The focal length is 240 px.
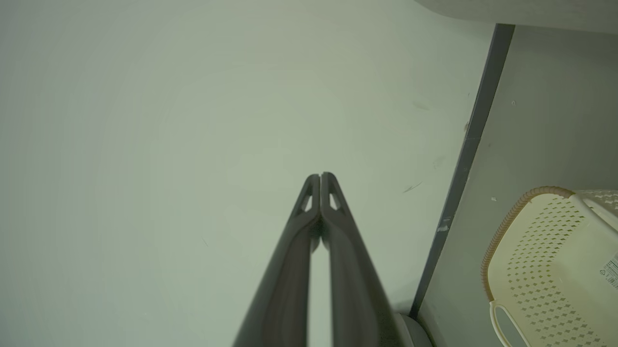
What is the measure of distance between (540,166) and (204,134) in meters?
0.708

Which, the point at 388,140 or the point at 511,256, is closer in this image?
the point at 511,256

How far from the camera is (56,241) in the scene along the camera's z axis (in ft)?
2.046

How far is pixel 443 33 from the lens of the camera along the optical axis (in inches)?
18.28

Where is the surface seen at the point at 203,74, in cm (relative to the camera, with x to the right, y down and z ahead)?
(-21.0, -19.0, 45.6)

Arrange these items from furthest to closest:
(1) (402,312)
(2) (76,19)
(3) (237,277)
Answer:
1. (1) (402,312)
2. (3) (237,277)
3. (2) (76,19)

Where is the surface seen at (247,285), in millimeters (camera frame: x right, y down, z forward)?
(-231, 424, 867)

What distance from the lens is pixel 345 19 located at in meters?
0.434

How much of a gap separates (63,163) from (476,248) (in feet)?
3.604

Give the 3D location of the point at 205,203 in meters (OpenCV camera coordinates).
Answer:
(-0.282, 0.086, 0.636)

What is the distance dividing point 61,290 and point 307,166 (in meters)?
0.980

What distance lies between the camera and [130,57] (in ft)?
1.369

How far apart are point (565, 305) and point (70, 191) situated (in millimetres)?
1094

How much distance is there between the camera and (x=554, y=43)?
0.394 m

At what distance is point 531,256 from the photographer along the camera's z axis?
432mm

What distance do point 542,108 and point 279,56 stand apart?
522 mm

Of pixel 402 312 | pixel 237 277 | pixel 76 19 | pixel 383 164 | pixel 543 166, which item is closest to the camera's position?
pixel 76 19

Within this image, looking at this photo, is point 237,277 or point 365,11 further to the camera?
point 237,277

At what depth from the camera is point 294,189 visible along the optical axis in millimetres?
643

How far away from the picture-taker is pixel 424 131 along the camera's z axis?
1.933ft

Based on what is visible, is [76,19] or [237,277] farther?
[237,277]

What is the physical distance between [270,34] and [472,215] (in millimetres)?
718

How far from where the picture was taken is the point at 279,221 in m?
0.705
